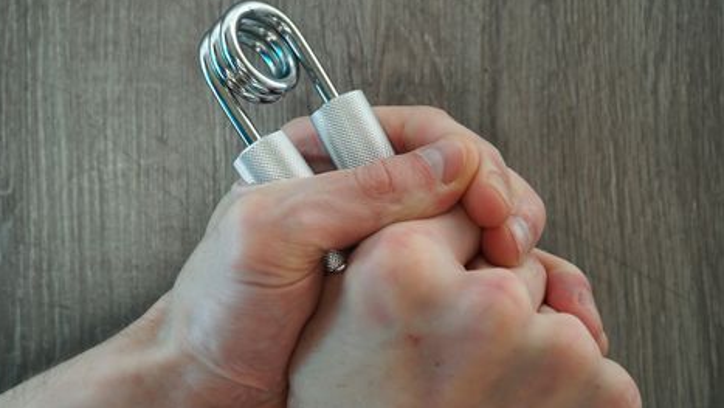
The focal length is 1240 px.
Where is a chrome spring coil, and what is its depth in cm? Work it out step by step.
Location: (268, 50)
Endpoints: (206, 33), (327, 101)
Size in the image = sqrt((327 - 206)^2 + (101 - 33)^2) = 139 px
Physical size: about 4.4 cm
Distance = focal length * physical size / size in the image = 1240 * 4.4 / 139 = 39.3 cm
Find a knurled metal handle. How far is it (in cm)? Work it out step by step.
Location: (279, 168)
Endpoints: (256, 140), (344, 269)
Size in the image = sqrt((344 - 256)^2 + (269 - 140)^2) = 156 px
Physical size: about 4.8 cm
Distance = focal length * physical size / size in the image = 1240 * 4.8 / 156 = 38.2 cm
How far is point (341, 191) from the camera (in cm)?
36.7
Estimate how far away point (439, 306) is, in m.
0.360
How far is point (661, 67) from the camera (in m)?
0.456
